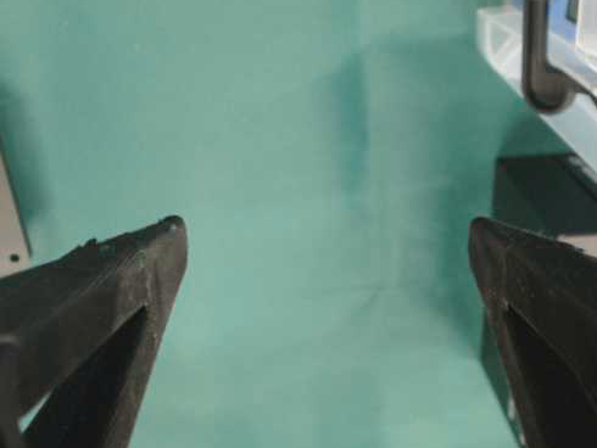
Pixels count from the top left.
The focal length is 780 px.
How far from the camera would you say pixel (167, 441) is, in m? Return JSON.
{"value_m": 0.491}

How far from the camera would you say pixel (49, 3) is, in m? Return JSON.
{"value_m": 0.358}

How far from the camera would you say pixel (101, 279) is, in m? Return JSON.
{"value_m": 0.122}

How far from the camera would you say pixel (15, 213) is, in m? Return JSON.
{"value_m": 0.384}

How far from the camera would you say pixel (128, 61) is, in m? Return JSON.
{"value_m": 0.374}

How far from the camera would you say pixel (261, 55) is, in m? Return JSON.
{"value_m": 0.381}

